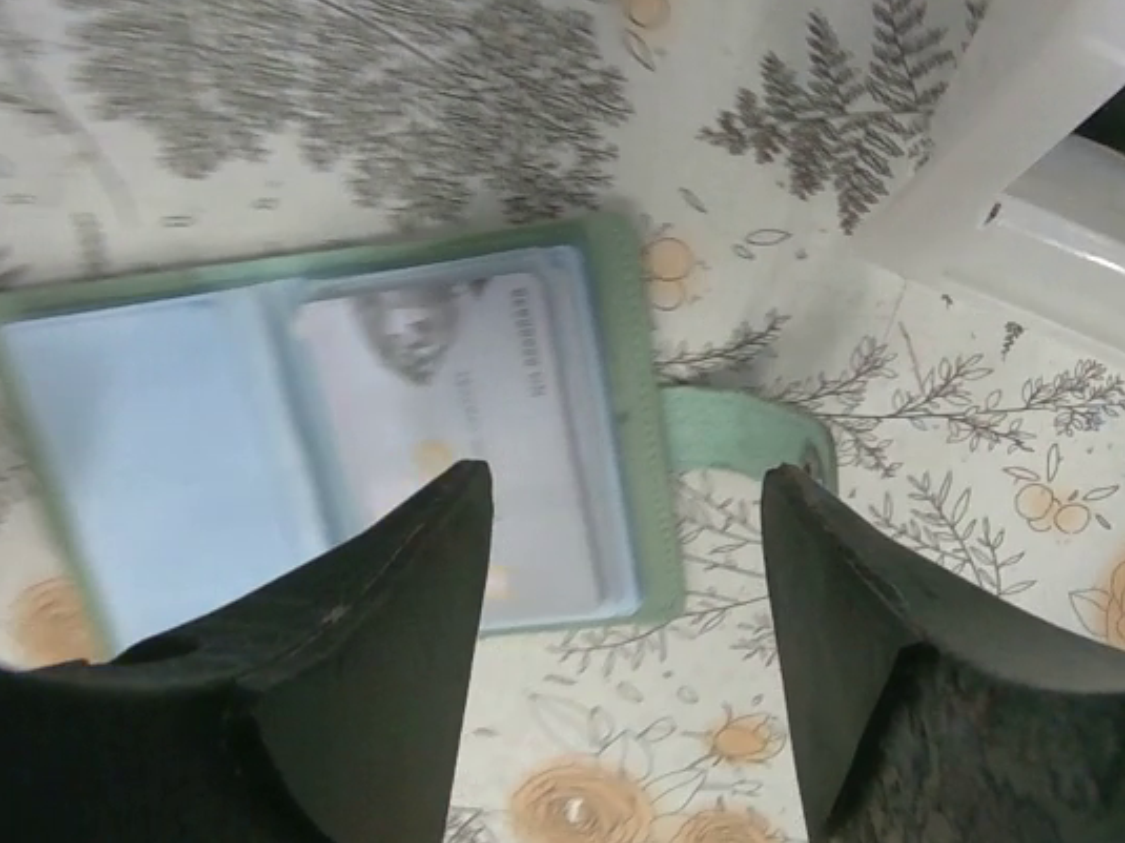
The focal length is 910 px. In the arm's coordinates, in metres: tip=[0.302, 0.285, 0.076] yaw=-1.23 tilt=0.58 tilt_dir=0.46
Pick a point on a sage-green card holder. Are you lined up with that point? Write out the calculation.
Sage-green card holder: at (244, 396)
Going straight down, the gripper lands at: (647, 372)
Error right in the picture ≈ -0.097 m
Error up in the picture ≈ -0.008 m
Picture right, in the arm's axes = (cos(yaw), sin(yaw)) = (cos(-1.23), sin(-1.23)) = (0.334, -0.942)
Picture up, in the arm's axes = (-sin(yaw), cos(yaw)) = (0.942, 0.334)
Move = error right · picture right + error up · picture up = -0.097 · (0.334, -0.942) + (-0.008) · (0.942, 0.334) = (-0.040, 0.089) m
Goal = tip + move = (0.302, 0.285) + (-0.040, 0.089) = (0.262, 0.374) m
Length of the move = √((-0.040)² + 0.089²) = 0.098 m
Lined up (within 0.02 m)? 0.098 ≥ 0.02, so no
